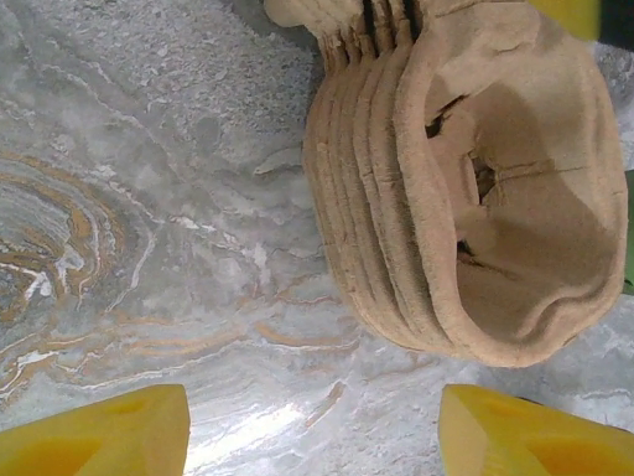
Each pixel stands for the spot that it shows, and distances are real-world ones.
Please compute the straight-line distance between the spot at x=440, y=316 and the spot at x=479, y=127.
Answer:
roughly 3.9 in
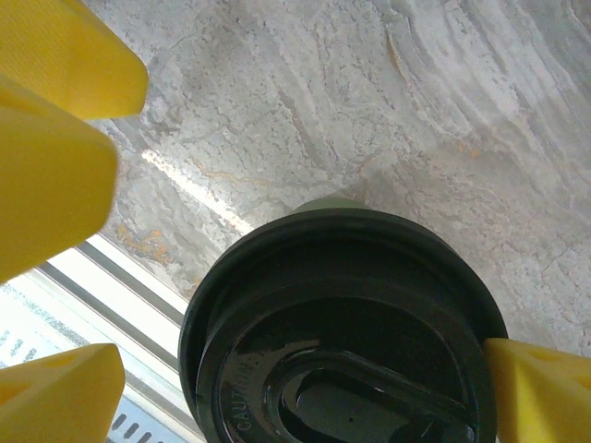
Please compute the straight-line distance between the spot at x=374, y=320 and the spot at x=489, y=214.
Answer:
roughly 5.6 in
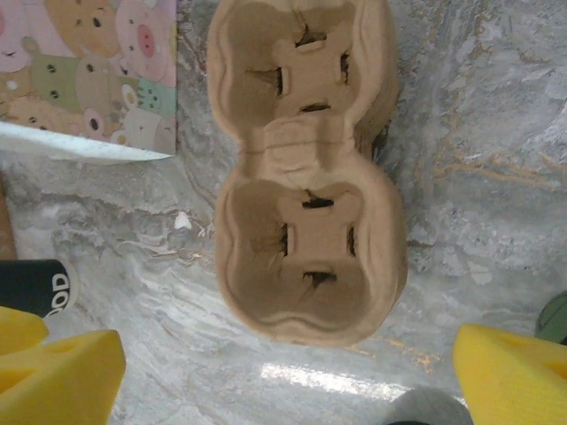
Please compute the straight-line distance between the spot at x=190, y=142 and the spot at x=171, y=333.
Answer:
roughly 7.5 in
